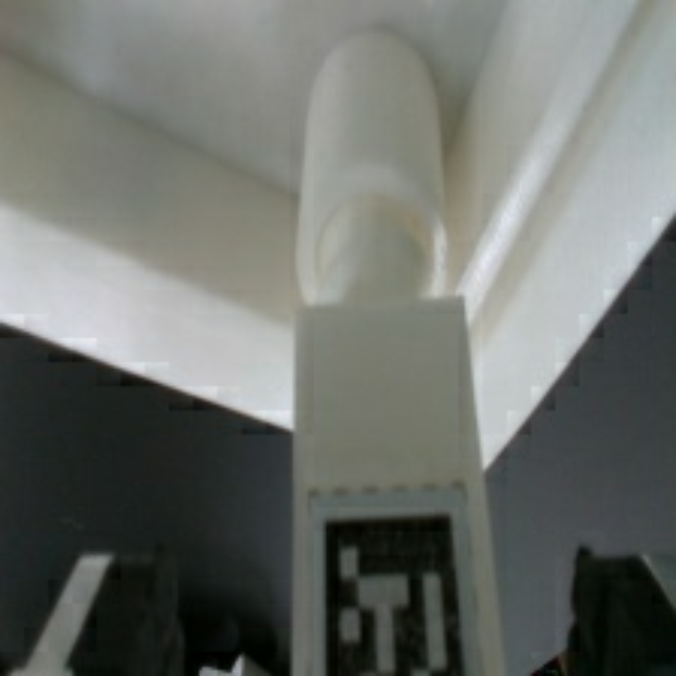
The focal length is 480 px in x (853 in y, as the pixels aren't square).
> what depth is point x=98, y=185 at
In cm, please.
approx. 11.0 cm
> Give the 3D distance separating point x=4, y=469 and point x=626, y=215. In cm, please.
approx. 25.1 cm
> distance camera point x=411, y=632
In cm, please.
approx. 7.1 cm
